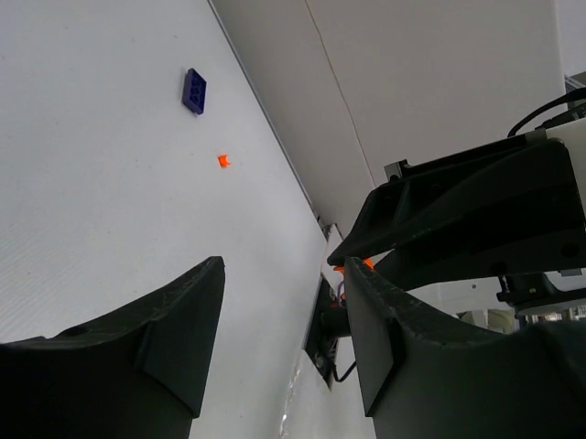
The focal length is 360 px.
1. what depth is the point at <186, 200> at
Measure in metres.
0.453 metres, roughly.
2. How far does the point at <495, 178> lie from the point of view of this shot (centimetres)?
Close to 17.3 centimetres.
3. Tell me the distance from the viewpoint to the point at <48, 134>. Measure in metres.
The camera is 0.312 metres from the point at <48, 134>.
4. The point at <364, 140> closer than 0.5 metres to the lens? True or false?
false
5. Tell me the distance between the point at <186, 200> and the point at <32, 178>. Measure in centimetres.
roughly 18.1 centimetres
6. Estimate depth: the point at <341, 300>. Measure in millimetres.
Approximately 821 millimetres.
